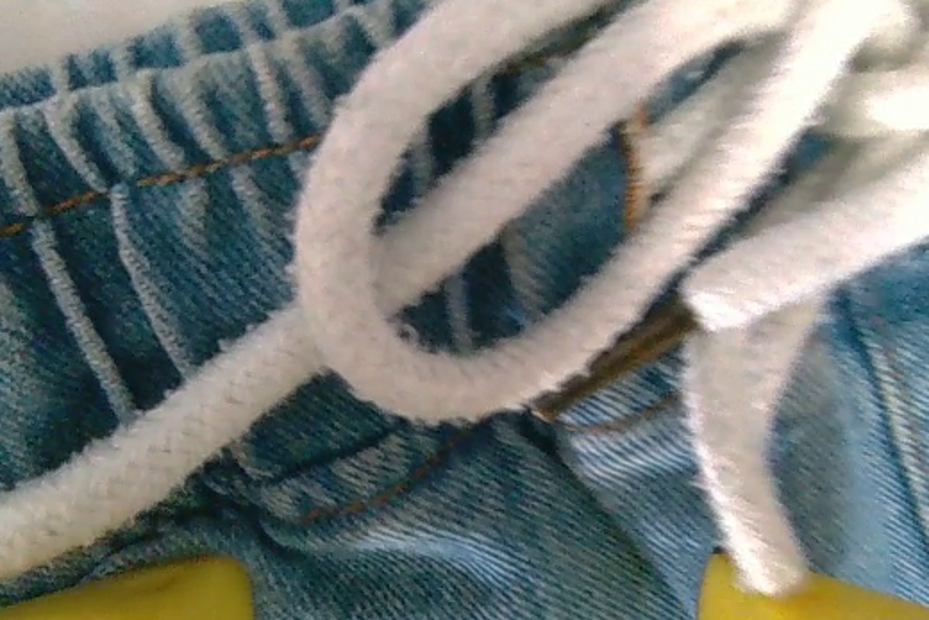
Suppose a bug flipped the camera feed horizontally. Would the denim located at 472,586 then show up to the right or left of the white drawstring located at 842,6?
[A] left
[B] right
B

With x set to the denim located at 472,586's center column, would img[:, x:] contain the white drawstring located at 842,6's center?
[A] no
[B] yes
B

Picture a shutter sliding up over the image from the bottom. Which gets covered first: the white drawstring located at 842,6 or the denim located at 472,586?
[A] the denim
[B] the white drawstring
A

